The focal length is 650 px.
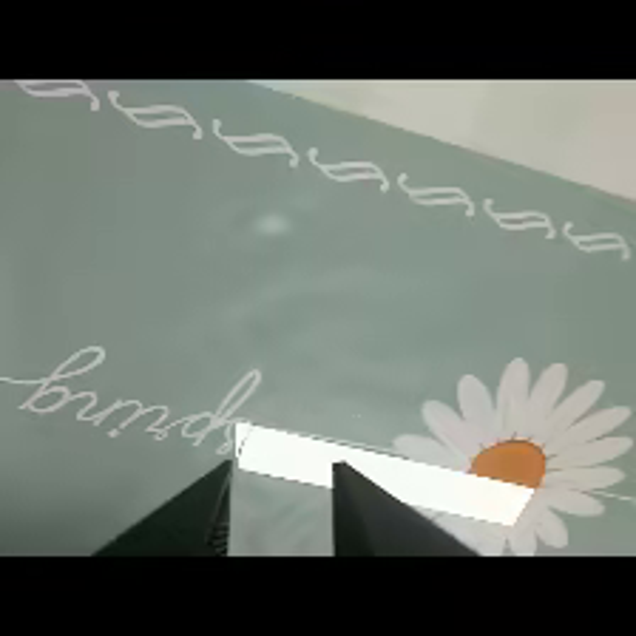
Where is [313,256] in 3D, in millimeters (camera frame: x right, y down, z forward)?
(15, -39, 261)

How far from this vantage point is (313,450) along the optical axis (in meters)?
0.30

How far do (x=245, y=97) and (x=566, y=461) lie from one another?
8.93 inches

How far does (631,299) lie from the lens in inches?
11.14

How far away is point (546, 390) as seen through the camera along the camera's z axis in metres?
0.30

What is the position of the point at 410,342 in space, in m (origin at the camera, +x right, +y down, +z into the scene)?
(0.058, -0.005, 0.282)

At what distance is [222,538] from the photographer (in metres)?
0.18

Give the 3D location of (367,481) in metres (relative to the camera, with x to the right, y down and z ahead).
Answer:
(0.025, 0.035, 0.176)

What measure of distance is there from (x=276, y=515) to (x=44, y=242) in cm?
16.8

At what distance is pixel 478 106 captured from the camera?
243mm

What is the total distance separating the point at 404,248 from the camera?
264mm

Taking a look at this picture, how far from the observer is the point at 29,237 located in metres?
0.24

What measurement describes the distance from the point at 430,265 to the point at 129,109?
0.430 ft

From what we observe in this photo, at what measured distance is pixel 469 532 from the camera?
335 mm

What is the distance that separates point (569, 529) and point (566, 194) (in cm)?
17.7

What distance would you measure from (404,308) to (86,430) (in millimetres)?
148

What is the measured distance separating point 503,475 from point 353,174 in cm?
16.8

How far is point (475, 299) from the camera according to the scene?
0.906 ft
